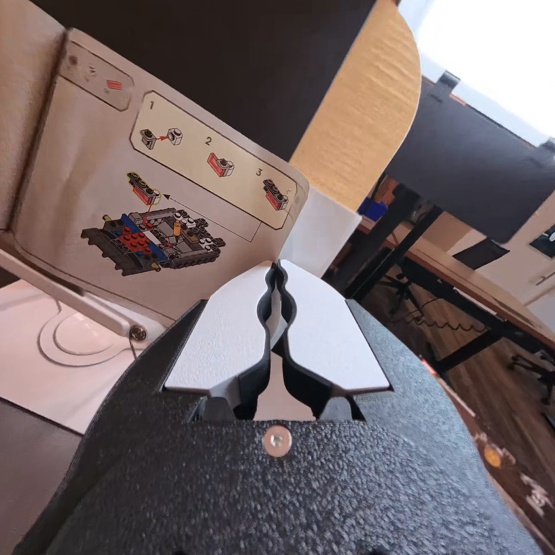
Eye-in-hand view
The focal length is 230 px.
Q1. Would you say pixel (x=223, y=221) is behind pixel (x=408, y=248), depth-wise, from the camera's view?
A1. no

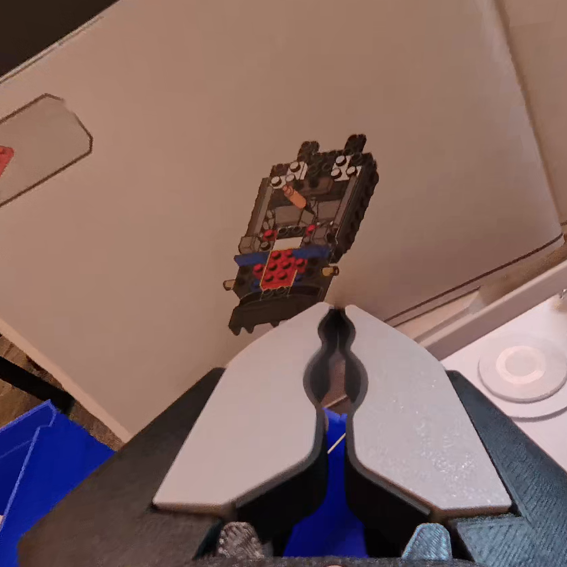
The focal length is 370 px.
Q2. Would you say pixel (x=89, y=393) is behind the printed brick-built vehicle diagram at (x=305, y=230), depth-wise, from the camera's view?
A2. yes

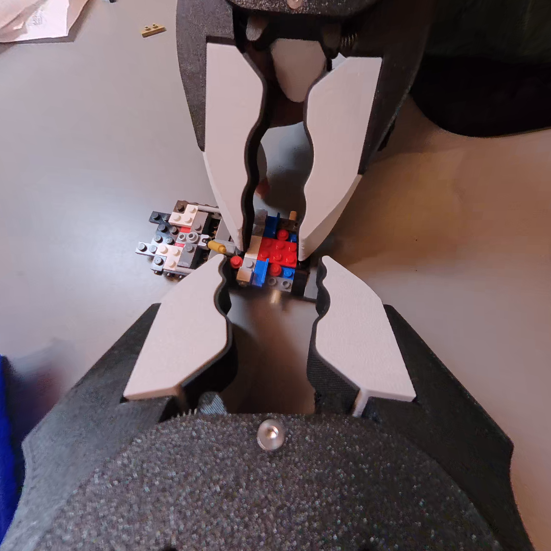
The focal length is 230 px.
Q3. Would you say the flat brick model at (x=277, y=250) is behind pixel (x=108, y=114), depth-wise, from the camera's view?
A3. no

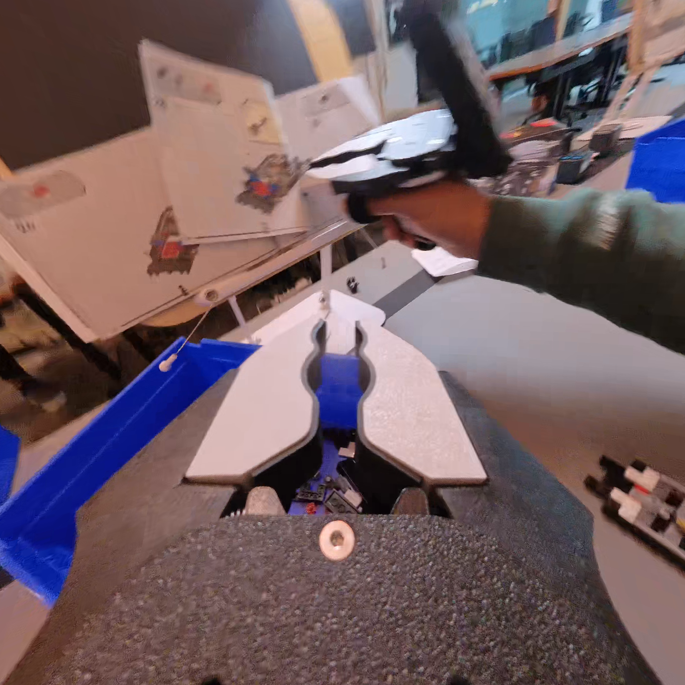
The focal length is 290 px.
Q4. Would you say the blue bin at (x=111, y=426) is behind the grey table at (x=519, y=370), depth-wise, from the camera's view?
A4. no

